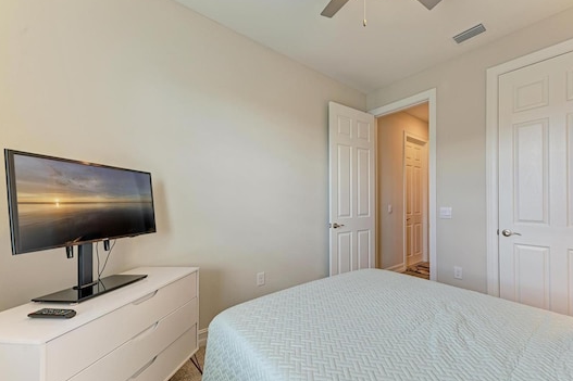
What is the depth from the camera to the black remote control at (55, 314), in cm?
99.8
